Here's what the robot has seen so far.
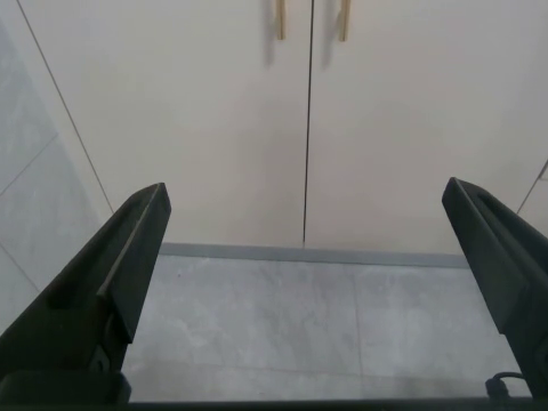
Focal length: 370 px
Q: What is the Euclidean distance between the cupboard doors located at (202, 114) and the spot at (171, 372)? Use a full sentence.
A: The cupboard doors located at (202, 114) and the spot at (171, 372) are 49.4 centimetres apart.
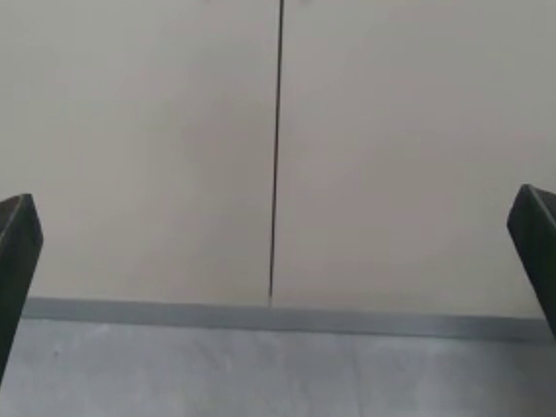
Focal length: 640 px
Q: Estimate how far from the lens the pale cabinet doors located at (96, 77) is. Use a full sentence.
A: Relative to the camera, the pale cabinet doors located at (96, 77) sit at a depth of 58.6 centimetres.
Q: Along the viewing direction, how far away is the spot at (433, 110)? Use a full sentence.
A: Measured from the camera, the spot at (433, 110) is 60.8 centimetres away.
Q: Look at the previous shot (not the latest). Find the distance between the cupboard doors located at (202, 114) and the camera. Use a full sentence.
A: The z-distance from the camera to the cupboard doors located at (202, 114) is 59.4 centimetres.
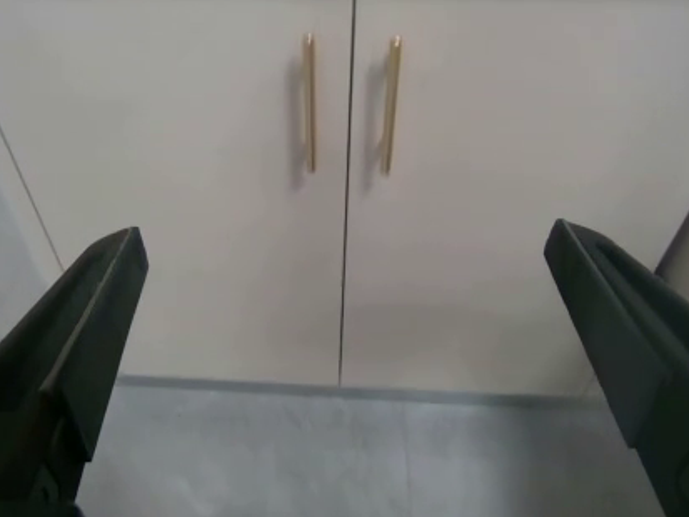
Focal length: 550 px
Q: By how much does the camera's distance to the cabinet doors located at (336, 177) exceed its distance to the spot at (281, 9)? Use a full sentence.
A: The depth of the cabinet doors located at (336, 177) exceeds that of the spot at (281, 9) by 12.8 centimetres.
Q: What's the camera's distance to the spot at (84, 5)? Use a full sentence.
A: The image puts the spot at (84, 5) at a depth of 49.2 centimetres.
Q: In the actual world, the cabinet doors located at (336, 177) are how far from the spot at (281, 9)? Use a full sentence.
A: As the crow flies, the cabinet doors located at (336, 177) to the spot at (281, 9) is 19.2 centimetres.
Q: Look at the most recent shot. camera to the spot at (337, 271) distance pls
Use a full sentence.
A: Relative to the camera, the spot at (337, 271) sits at a depth of 72.3 centimetres.
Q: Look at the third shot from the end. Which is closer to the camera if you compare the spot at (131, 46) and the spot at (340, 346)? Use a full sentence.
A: Comparing the spot at (131, 46) with the spot at (340, 346), the nearer to the camera is the spot at (131, 46).
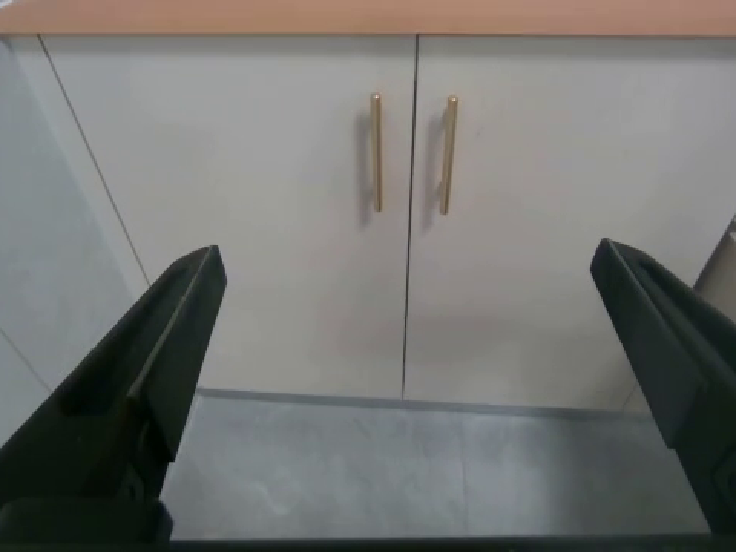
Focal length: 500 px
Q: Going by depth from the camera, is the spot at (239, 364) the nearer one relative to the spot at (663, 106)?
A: no
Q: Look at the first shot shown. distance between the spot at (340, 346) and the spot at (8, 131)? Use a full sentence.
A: The segment joining the spot at (340, 346) and the spot at (8, 131) has a length of 68.1 centimetres.
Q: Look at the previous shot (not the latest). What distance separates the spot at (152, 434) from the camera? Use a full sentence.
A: The range from the camera to the spot at (152, 434) is 94.2 centimetres.
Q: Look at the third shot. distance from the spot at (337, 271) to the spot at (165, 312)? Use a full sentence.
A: The spot at (165, 312) lies at a distance from the spot at (337, 271) of about 26.9 centimetres.
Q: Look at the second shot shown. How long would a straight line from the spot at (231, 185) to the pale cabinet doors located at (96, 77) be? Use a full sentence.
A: From the spot at (231, 185) to the pale cabinet doors located at (96, 77) it is 17.5 centimetres.
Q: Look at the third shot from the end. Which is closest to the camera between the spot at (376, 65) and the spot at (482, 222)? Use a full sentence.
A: In the depth comparison of the spot at (376, 65) and the spot at (482, 222), the closer one is the spot at (376, 65).
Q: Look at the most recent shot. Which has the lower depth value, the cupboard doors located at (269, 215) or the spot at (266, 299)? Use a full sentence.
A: In the depth comparison of the cupboard doors located at (269, 215) and the spot at (266, 299), the closer one is the cupboard doors located at (269, 215).
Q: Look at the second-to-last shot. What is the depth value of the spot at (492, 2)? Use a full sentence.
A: The camera's distance to the spot at (492, 2) comes out to 48.9 centimetres.
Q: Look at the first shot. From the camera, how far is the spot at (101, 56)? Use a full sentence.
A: The spot at (101, 56) lies at roughly 54.3 centimetres from the camera.
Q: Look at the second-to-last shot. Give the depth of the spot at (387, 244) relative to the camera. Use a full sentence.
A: From where the picture was taken, the spot at (387, 244) is about 68.9 centimetres away.
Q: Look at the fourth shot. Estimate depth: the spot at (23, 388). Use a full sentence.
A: The depth of the spot at (23, 388) is 56.4 centimetres.
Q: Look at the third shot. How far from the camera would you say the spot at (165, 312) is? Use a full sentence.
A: The distance between the lens and the spot at (165, 312) is 78.6 centimetres.
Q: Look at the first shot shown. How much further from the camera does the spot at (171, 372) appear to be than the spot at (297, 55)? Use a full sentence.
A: The difference in camera distance, the spot at (171, 372) minus the spot at (297, 55), is 20.2 centimetres.
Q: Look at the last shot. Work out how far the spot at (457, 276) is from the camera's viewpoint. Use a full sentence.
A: From the look of it, the spot at (457, 276) is 70.0 centimetres from the camera.
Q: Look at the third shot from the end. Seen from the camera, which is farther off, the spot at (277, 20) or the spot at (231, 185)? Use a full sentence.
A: When the spot at (277, 20) and the spot at (231, 185) are compared by camera distance, the farther is the spot at (231, 185).
